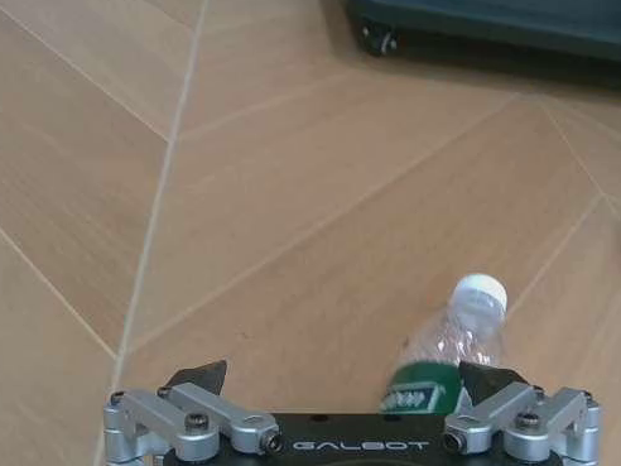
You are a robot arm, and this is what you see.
For the log: distance between the spot at 354,178 and the spot at 307,191 (mm)?
Answer: 46 millimetres
Where along the depth axis is the spot at 226,227, counting from the camera (mm)?
Answer: 347 millimetres
The spot at 216,265 or the spot at 381,41, farther from camera?
Answer: the spot at 381,41
Checking: how far is the spot at 554,207 from my camera right now (mm)?
Answer: 439 millimetres
the spot at 611,454 vs the spot at 307,191, which is further away
Answer: the spot at 307,191
Tell me the distance from the camera to the spot at 354,178. I need it in mm.
Answer: 414 millimetres
How far off is the spot at 216,265 from the spot at 611,454 (mm)?
Answer: 263 millimetres
